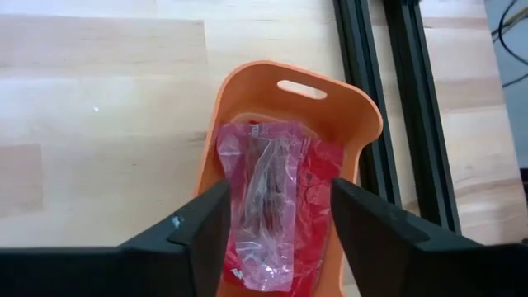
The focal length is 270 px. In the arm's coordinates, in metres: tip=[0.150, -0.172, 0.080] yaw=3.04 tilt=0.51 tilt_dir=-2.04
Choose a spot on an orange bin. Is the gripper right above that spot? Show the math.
Orange bin: at (346, 124)
Going straight down, the gripper lands at: (261, 187)
Error right in the picture ~ 0.061 m
Error up in the picture ~ 0.042 m
Picture right, in the arm's axes = (cos(yaw), sin(yaw)) = (cos(3.04), sin(3.04)) = (-0.995, 0.101)
Picture up, in the arm's axes = (-sin(yaw), cos(yaw)) = (-0.101, -0.995)
Move = error right * picture right + error up * picture up = 0.061 * (-0.995, 0.101) + 0.042 * (-0.101, -0.995) = (-0.065, -0.036) m
New position = tip + move = (0.150, -0.172) + (-0.065, -0.036) = (0.085, -0.208) m
Length of the move = sqrt((-0.065)**2 + (-0.036)**2) = 0.074 m
Lined up (within 0.02 m)? 0.074 >= 0.02, so no
